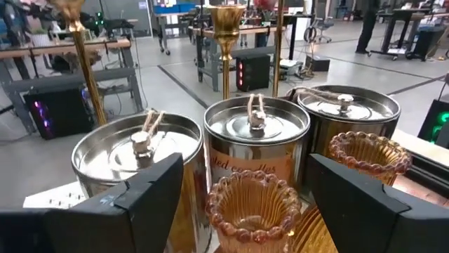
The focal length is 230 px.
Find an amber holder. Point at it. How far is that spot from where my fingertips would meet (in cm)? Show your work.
Where the fingertips would meet: pixel (247, 167), depth ≈ 11.0 cm
Amber holder: pixel (253, 207), depth ≈ 10.6 cm
Ahead = object depth - fingertip depth = 10.6 - 11.0 = -0.4 cm
Right of the fingertips ≈ 0.3 cm
Down from the fingertips ≈ 1.8 cm
Straight-line distance = √(ahead² + right² + down²) = √((-0.4)² + 0.3² + 1.8²) = 1.9 cm
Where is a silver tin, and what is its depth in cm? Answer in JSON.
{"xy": [105, 164], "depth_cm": 12.7}
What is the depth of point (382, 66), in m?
4.21
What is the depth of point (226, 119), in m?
0.17
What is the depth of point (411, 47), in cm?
460.7
